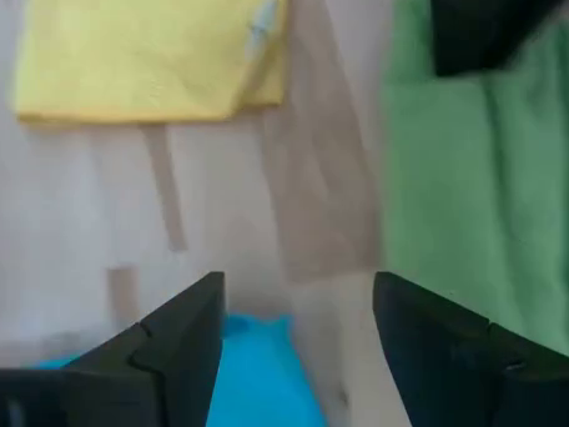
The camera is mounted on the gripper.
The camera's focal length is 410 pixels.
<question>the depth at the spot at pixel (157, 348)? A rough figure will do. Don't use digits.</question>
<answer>six centimetres</answer>
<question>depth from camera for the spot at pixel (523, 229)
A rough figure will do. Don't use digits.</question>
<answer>seventeen centimetres</answer>
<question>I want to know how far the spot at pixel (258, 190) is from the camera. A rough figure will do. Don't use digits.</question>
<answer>nineteen centimetres</answer>
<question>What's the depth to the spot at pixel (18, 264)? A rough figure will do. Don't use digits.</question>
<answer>twenty centimetres</answer>
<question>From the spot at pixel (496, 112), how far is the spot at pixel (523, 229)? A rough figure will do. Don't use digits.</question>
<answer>five centimetres</answer>
